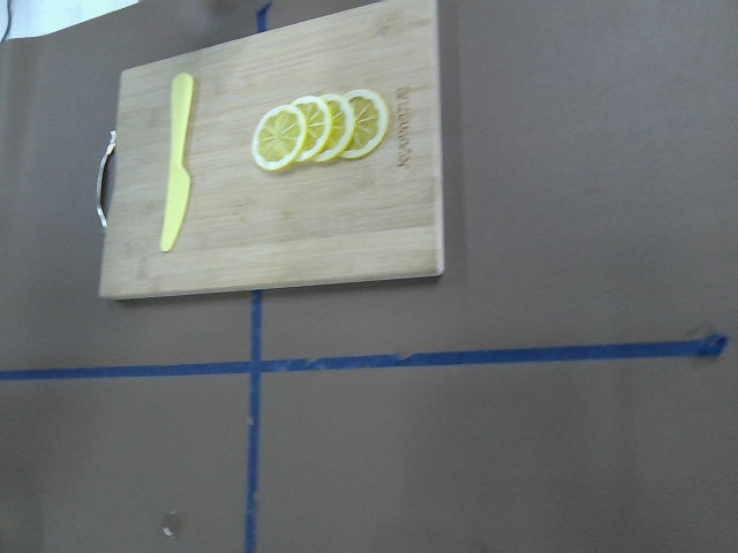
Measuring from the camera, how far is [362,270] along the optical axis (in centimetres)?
42.5

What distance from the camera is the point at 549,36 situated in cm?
42.0

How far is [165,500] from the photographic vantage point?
464 millimetres

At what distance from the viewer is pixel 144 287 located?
0.497m

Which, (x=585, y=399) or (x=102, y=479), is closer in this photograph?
(x=585, y=399)

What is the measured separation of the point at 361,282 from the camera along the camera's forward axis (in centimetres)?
43.8

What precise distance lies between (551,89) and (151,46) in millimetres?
418

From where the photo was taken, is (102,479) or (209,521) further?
(102,479)

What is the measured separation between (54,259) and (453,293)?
16.80 inches

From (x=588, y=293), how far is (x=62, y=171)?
54.7 centimetres

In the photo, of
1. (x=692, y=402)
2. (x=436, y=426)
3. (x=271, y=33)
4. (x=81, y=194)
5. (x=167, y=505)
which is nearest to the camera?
(x=692, y=402)

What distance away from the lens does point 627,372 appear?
36.0 centimetres

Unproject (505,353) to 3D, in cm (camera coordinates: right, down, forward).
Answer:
(9.9, 5.7, 39.0)

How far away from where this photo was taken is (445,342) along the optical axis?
15.97 inches

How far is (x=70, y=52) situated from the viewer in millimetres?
613

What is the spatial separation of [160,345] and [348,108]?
0.275m

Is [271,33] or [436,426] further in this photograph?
[271,33]

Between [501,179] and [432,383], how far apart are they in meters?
0.166

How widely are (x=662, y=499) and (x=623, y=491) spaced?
0.076 ft

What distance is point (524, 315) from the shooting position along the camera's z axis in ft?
1.279

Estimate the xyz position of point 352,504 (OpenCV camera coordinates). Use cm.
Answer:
(-1.4, 17.6, 40.8)

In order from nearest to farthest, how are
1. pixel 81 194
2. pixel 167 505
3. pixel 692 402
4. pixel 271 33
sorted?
pixel 692 402 < pixel 167 505 < pixel 271 33 < pixel 81 194

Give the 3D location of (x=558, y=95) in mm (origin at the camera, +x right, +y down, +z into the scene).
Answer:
(144, -138, 409)
